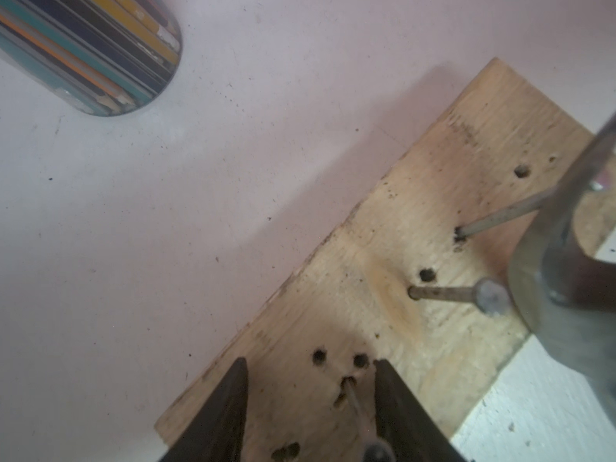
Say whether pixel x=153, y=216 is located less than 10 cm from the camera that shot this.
No
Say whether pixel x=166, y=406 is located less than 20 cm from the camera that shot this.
Yes
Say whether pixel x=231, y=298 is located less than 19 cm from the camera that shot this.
Yes
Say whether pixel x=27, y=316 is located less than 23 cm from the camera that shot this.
Yes
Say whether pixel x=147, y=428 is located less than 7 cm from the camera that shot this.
No
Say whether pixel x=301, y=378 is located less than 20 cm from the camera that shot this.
Yes
